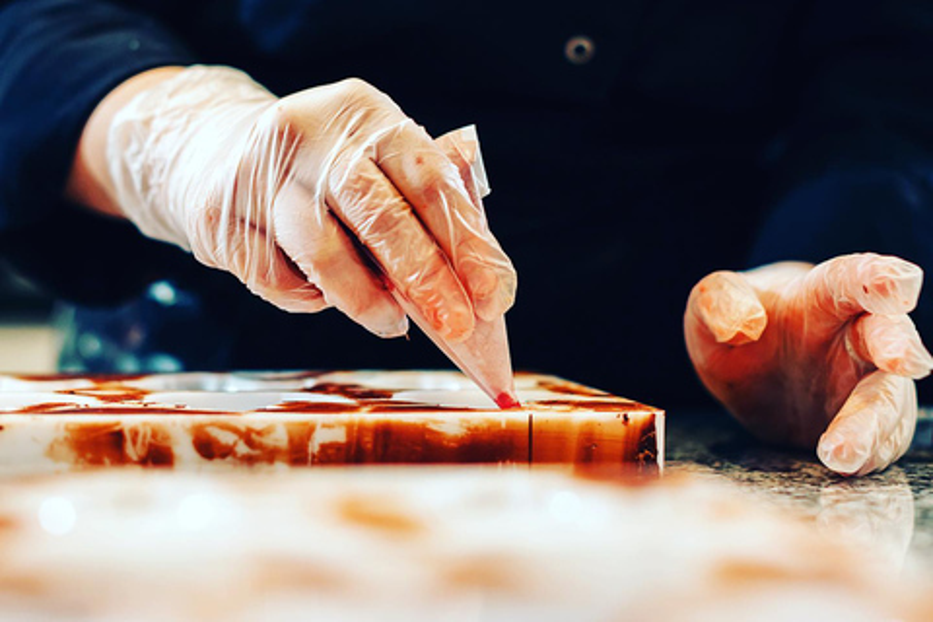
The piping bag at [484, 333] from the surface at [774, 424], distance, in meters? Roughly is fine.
Looks like 0.15m.

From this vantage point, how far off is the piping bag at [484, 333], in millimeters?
Roughly 520mm from the viewpoint.

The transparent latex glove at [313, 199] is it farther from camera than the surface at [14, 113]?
Nope

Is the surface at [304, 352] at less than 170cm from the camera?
Yep

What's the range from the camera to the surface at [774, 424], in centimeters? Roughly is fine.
It's about 57cm away.

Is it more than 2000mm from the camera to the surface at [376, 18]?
Nope

